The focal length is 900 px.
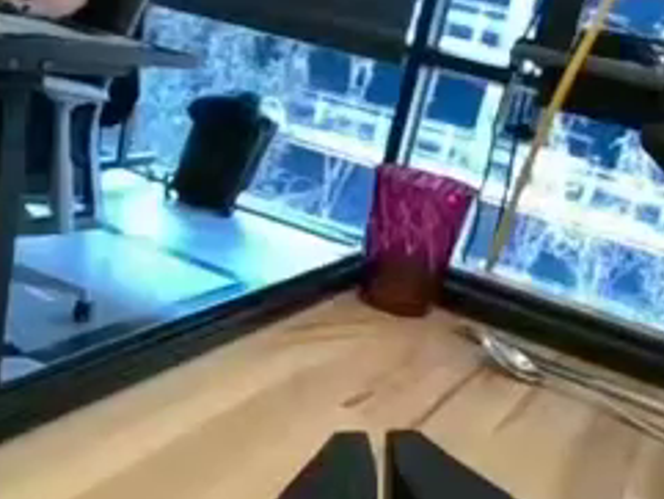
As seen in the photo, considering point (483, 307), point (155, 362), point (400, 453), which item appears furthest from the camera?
point (483, 307)

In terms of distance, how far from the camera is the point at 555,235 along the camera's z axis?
293.7 cm

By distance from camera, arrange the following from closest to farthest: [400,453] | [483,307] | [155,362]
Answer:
1. [400,453]
2. [155,362]
3. [483,307]

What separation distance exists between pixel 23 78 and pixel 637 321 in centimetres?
100.2

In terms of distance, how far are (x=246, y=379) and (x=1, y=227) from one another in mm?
1012

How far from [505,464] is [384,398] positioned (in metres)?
0.097

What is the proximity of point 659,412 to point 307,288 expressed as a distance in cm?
30.3

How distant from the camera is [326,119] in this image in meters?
3.728

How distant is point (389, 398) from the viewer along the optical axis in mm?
616

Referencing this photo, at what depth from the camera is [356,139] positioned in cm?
370.6

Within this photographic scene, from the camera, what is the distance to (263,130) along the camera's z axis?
12.412ft

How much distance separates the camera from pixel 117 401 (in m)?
0.523

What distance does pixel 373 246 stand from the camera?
0.812 metres

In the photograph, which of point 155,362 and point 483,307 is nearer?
point 155,362

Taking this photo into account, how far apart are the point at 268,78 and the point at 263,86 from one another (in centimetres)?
4.2

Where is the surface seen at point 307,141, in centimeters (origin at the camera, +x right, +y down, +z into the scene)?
(-10.9, -44.2, 377.5)

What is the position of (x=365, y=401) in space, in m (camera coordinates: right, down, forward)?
(0.022, 0.104, 0.607)

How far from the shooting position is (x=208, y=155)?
12.154 feet

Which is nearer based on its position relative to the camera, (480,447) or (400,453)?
(400,453)

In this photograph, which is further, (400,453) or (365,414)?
(365,414)

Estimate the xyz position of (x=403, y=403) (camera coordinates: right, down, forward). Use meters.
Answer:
(0.049, 0.108, 0.617)

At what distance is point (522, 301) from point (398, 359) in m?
0.197

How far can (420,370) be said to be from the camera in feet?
2.236
